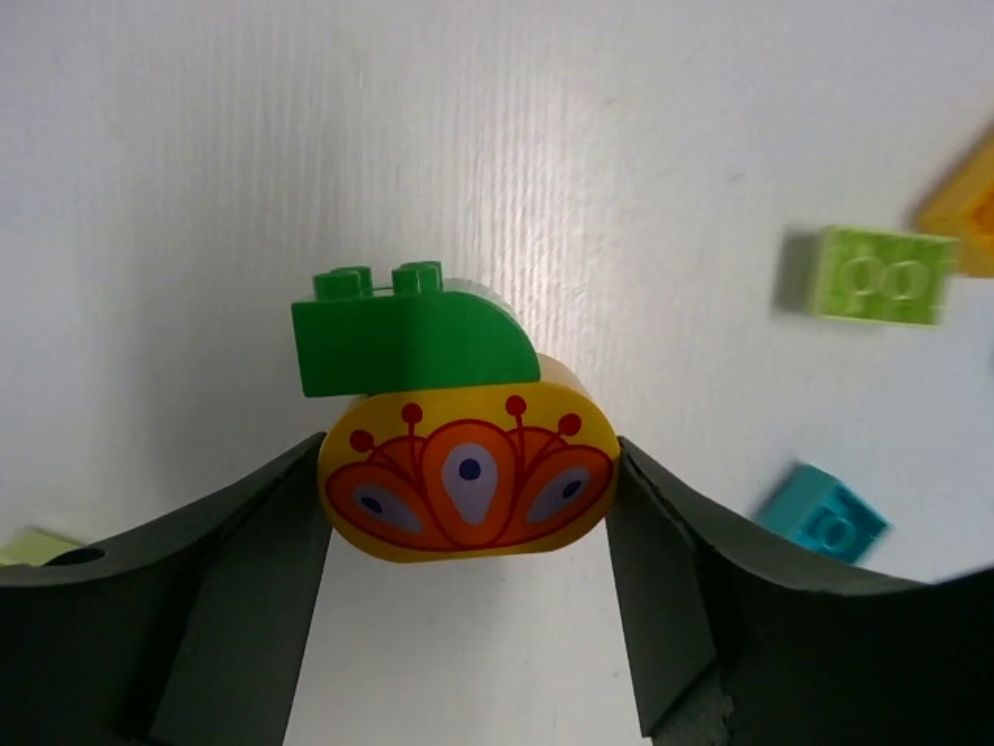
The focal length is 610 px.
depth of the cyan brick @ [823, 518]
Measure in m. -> About 0.227 m
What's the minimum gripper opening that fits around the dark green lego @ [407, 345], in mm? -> About 25 mm
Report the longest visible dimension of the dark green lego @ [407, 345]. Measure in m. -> About 0.042 m
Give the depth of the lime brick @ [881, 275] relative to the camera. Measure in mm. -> About 210 mm
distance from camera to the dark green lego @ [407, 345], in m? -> About 0.118 m
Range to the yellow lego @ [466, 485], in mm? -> About 125 mm
